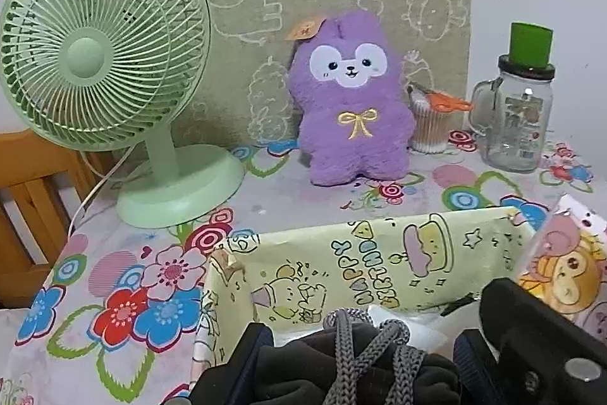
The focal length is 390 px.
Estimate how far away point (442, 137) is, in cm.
51.2
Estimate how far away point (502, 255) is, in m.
0.255
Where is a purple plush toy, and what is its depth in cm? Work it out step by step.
Pixel: (344, 74)
Edges: (301, 108), (401, 90)
Apparent size = √((401 − 301)² + (108 − 90)²) = 102 px
Actual size ≈ 12.0 cm
Distance from the camera = focal length × actual size / apparent size = 390 × 12.0 / 102 = 45.9 cm
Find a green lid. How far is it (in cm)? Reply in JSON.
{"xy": [531, 39], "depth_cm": 38.0}
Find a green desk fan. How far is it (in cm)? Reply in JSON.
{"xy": [102, 42], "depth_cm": 23.6}
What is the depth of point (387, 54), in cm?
44.2
